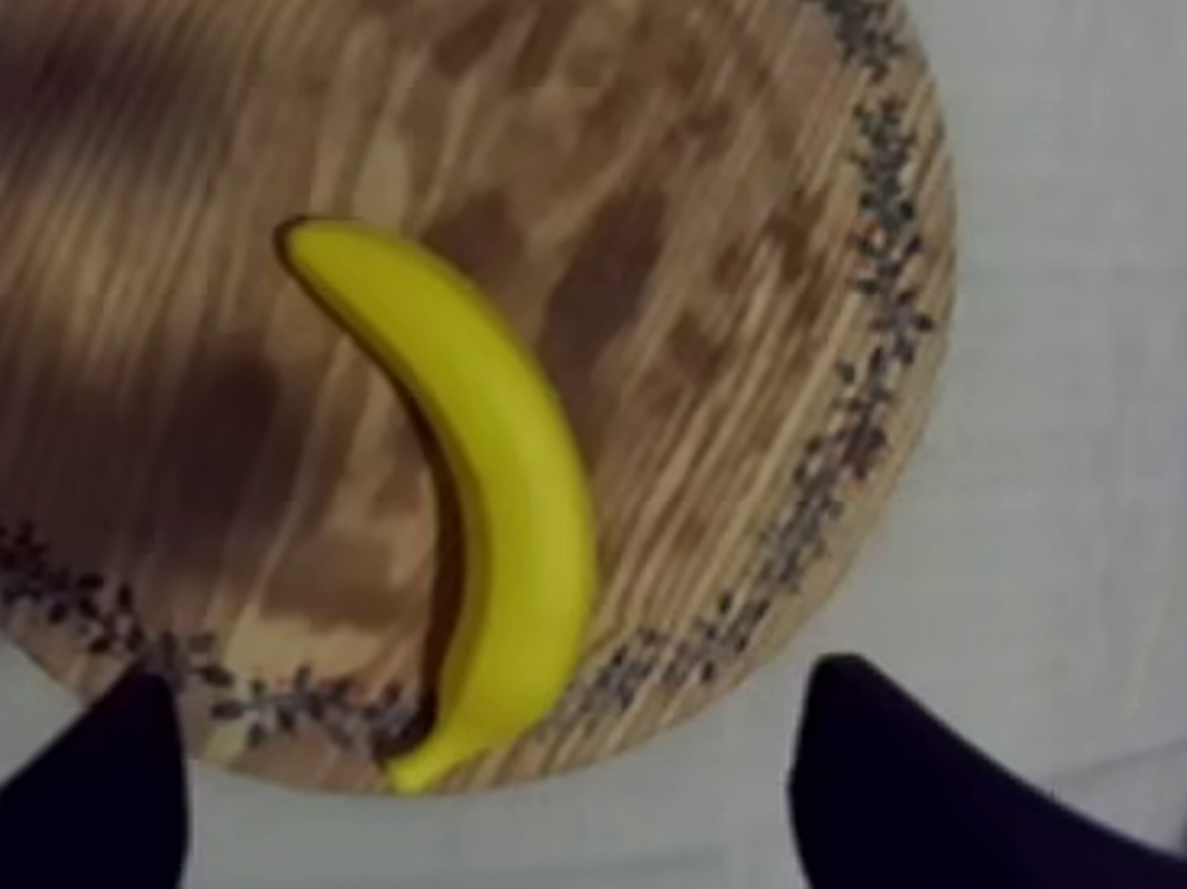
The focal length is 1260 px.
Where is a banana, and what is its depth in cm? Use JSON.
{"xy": [386, 286], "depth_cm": 34.2}
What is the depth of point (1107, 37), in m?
0.405
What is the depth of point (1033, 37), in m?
0.402
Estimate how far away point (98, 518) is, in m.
0.347
